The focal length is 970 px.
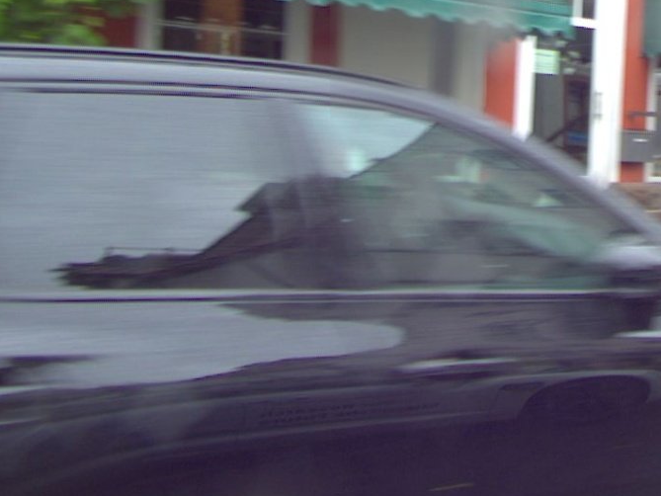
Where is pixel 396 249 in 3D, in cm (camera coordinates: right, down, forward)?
(16, 0, 227)

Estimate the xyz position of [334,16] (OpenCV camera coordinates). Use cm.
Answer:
(3, -174, 764)

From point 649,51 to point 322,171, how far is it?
303 inches

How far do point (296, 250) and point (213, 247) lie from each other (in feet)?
0.58

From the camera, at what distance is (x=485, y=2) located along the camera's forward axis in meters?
7.03

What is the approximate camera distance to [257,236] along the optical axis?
7.22 ft

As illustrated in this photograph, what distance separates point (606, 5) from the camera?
896 centimetres

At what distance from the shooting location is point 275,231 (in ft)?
7.59

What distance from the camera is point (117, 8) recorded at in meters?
6.40

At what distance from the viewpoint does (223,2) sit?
8370mm

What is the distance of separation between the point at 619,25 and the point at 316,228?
7.56 meters

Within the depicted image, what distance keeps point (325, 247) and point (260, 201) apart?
0.18 metres

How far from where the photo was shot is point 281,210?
2.23 metres

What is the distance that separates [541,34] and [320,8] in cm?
185

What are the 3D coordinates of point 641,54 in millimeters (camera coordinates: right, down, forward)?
(3035, -1814, 9109)

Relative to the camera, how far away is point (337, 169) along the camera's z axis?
2335 mm

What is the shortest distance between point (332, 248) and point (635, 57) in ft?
25.3

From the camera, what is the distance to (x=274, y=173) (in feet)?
7.09
